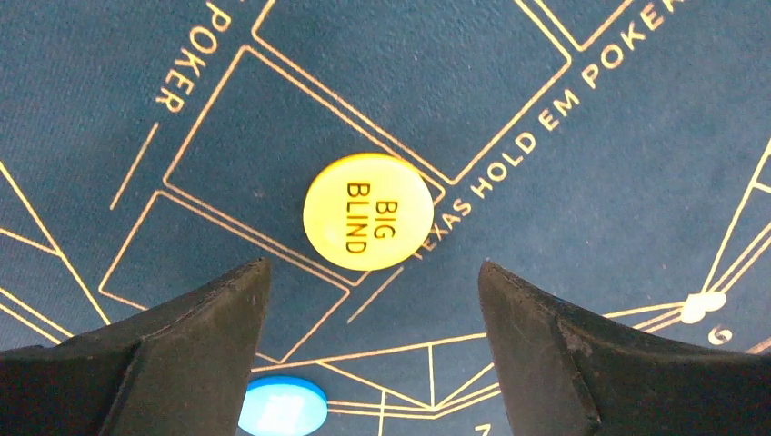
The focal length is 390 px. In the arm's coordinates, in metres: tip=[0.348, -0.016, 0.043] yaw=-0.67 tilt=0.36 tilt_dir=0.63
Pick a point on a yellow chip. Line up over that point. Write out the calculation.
Yellow chip: at (367, 213)
Where the gripper would land: (369, 249)
Offset right in the picture ≈ -0.001 m
Offset up in the picture ≈ 0.017 m
Picture right, in the arm's axes = (cos(yaw), sin(yaw)) = (cos(-0.67), sin(-0.67)) = (0.784, -0.621)
Picture up, in the arm's axes = (-sin(yaw), cos(yaw)) = (0.621, 0.784)
Move = offset right × picture right + offset up × picture up = -0.001 × (0.784, -0.621) + 0.017 × (0.621, 0.784) = (0.010, 0.014) m
Target = tip + move = (0.348, -0.016) + (0.010, 0.014) = (0.358, -0.002) m
Distance to move = √(0.010² + 0.014²) = 0.017 m
Already lined up (within 0.02 m)? 0.017 < 0.02, so yes
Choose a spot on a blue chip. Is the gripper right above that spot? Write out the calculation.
Blue chip: at (285, 409)
Where the gripper would land: (369, 249)
Offset right in the picture ≈ -0.046 m
Offset up in the picture ≈ -0.104 m
Picture right, in the arm's axes = (cos(yaw), sin(yaw)) = (cos(-0.67), sin(-0.67)) = (0.784, -0.621)
Picture up, in the arm's axes = (-sin(yaw), cos(yaw)) = (0.621, 0.784)
Move = offset right × picture right + offset up × picture up = -0.046 × (0.784, -0.621) + (-0.104) × (0.621, 0.784) = (-0.101, -0.053) m
Target = tip + move = (0.348, -0.016) + (-0.101, -0.053) = (0.247, -0.069) m
Distance to move = √((-0.101)² + (-0.053)²) = 0.114 m
Lined up (within 0.02 m)? 0.114 ≥ 0.02, so no
